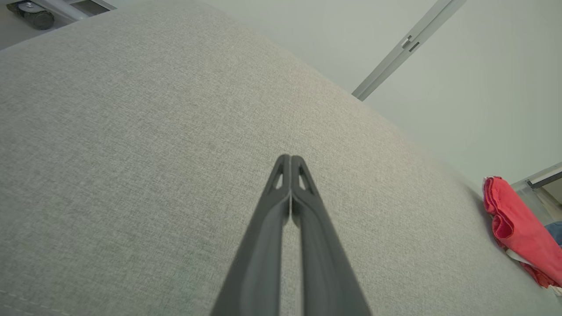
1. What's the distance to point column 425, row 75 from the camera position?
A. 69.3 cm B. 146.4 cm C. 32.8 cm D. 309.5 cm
A.
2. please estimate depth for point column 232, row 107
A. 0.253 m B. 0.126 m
A.
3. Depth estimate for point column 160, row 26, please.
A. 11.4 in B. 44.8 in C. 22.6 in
A.
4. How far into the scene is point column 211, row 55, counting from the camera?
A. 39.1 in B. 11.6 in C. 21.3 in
B.
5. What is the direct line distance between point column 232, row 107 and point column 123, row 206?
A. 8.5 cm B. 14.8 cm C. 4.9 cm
B.
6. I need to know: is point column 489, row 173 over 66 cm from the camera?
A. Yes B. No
A.
